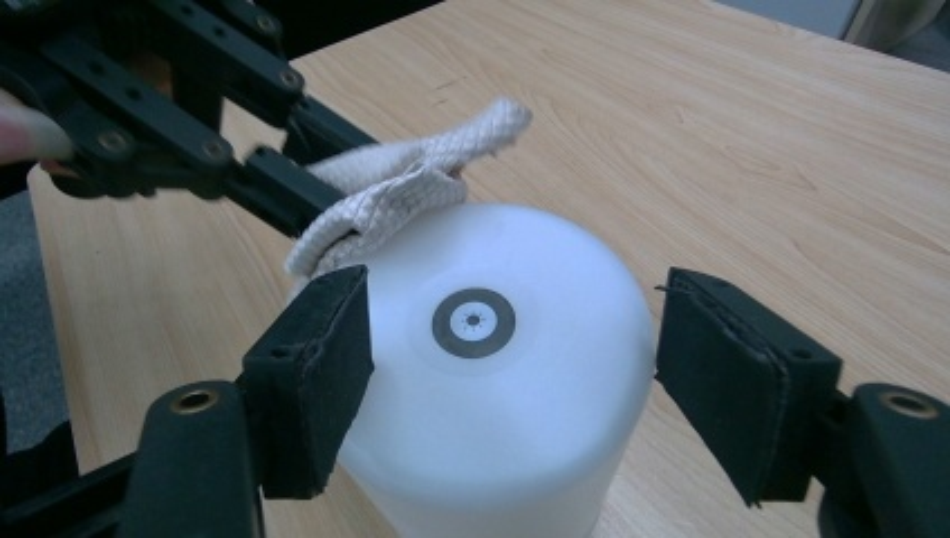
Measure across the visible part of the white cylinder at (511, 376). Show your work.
True span ~ 4.9 cm
Opposite edges: (375, 362), (645, 391)
Span in pixels = sqrt((645 - 375)**2 + (391 - 362)**2) = 272 px
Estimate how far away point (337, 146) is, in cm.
15.8
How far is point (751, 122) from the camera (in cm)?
34.7
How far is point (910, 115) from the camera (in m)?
0.336
